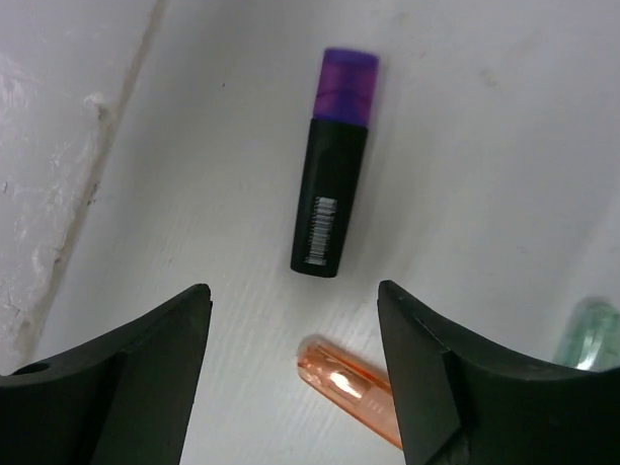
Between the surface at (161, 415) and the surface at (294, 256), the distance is eleven centimetres.
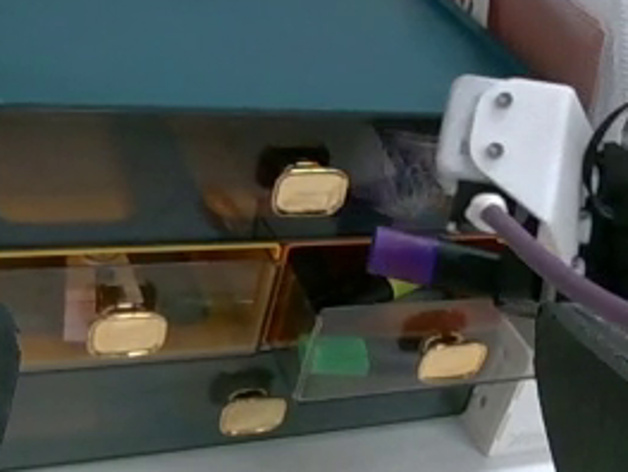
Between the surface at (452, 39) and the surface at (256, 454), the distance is twenty-eight centimetres.
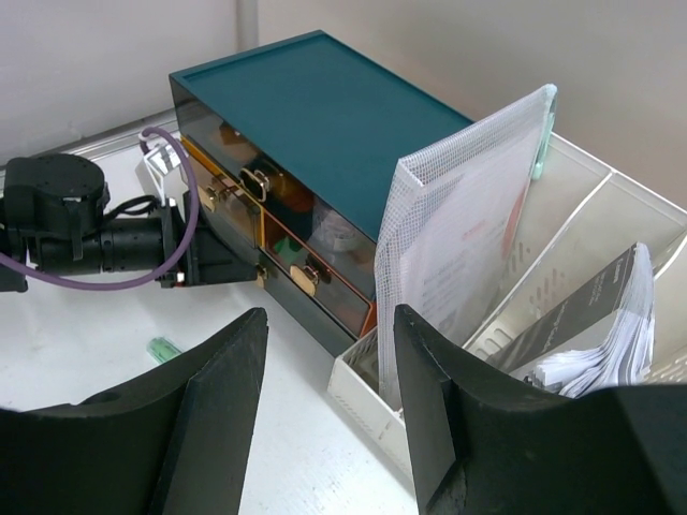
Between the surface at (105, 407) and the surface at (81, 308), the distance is fifty-five centimetres.
